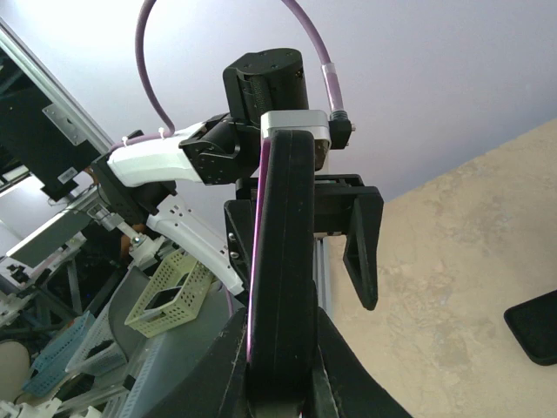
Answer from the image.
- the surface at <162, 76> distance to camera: 73.2 cm
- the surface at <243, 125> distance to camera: 33.1 cm
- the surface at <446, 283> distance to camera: 52.0 cm
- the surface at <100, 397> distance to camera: 83.2 cm
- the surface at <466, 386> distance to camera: 39.4 cm
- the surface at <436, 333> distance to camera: 46.6 cm
